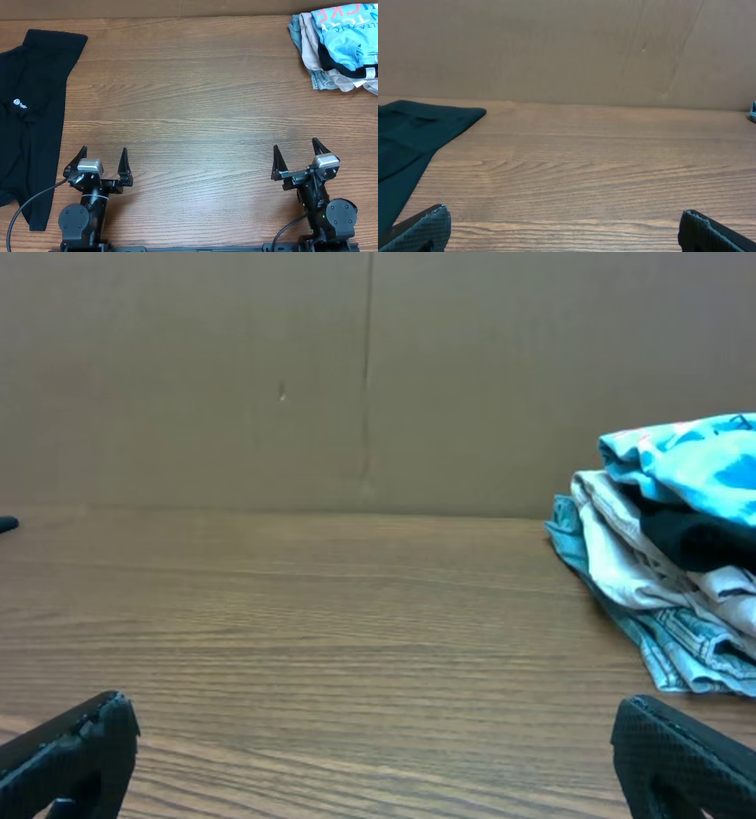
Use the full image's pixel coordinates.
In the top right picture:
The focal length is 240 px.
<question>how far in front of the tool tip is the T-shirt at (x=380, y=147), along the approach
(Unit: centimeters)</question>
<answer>About 25.3 cm</answer>
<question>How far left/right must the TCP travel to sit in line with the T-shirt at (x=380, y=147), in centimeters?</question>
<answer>Left by 29.3 cm</answer>
